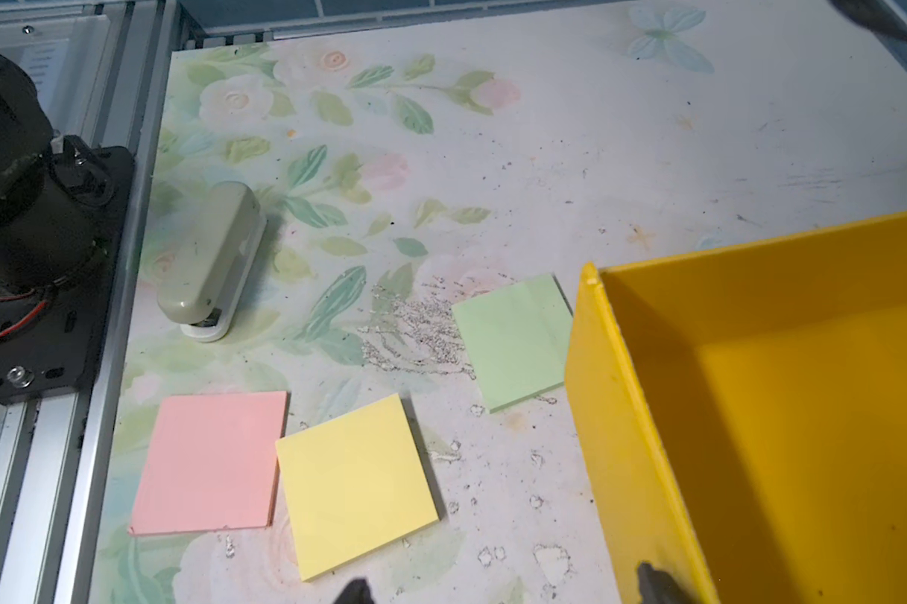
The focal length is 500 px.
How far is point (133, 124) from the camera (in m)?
0.438
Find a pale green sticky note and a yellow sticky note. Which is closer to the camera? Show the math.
Pale green sticky note: at (515, 323), depth ≈ 35.4 cm
Yellow sticky note: at (351, 469), depth ≈ 29.7 cm
Depths: 29.7 < 35.4
Closer to the camera: yellow sticky note
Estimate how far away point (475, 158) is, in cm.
43.1
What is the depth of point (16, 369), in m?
0.315
